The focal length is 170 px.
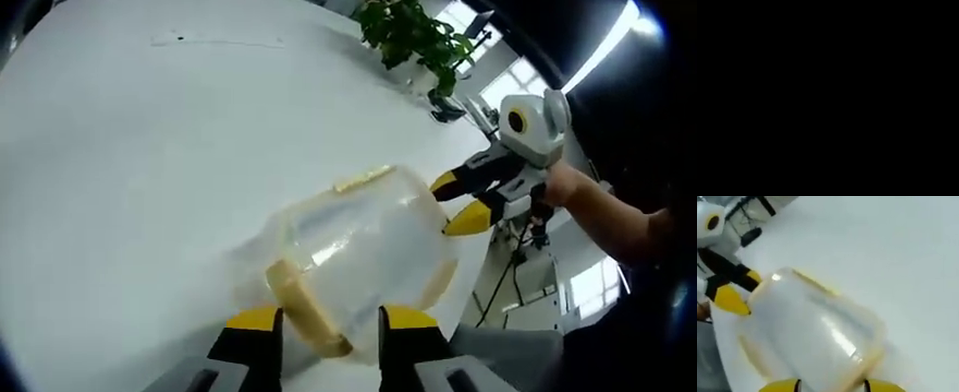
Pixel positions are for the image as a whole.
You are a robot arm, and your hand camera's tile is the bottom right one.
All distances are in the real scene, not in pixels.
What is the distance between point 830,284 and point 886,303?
0.10 meters

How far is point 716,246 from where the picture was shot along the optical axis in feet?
0.75

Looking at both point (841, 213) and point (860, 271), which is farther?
point (841, 213)

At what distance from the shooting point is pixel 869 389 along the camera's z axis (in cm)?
9.3

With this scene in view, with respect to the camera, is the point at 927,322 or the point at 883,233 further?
the point at 883,233

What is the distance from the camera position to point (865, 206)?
1.257 ft

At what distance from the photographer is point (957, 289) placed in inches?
7.03

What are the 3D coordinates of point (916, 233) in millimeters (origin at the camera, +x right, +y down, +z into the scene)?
(158, -111, 263)

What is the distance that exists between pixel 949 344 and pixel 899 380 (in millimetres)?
72

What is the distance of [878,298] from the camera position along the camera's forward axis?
0.23 meters

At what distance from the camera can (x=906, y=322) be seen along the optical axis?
0.622 feet

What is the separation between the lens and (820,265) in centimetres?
31.5

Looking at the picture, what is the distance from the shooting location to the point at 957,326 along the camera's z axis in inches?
6.12

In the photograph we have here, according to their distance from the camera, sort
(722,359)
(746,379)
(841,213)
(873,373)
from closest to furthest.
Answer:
(873,373) < (746,379) < (722,359) < (841,213)

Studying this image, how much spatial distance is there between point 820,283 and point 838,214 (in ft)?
0.74

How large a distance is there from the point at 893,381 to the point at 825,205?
1.647 feet

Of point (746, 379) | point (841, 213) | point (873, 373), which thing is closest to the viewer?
point (873, 373)

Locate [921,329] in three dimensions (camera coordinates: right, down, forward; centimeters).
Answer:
(11.0, 4.1, 17.6)

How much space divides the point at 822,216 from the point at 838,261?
0.694 feet

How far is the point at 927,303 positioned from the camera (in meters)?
0.19

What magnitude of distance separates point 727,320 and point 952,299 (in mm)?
449

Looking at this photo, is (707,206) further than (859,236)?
No

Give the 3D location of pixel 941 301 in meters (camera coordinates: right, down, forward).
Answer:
(0.145, 0.008, 0.182)
